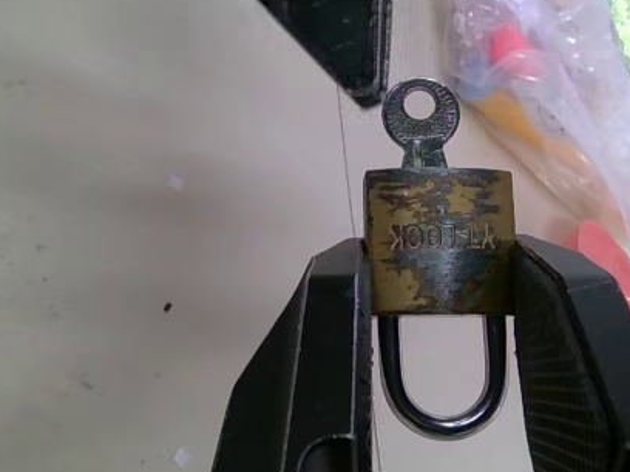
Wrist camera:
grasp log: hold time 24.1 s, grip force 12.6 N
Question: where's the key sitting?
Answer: The key is in the padlock.

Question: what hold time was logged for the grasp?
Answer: 24.1 s

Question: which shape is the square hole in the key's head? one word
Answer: Round

Question: distance between the key at column 422, row 121 and the brass padlock at column 437, row 247?
Answer: Estimated: 2.6 cm.

Question: Which is at a greater distance from the camera, the spot at pixel column 585, row 429 or the brass padlock at column 437, row 247?
Answer: It would be the brass padlock at column 437, row 247.

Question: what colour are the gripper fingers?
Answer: black

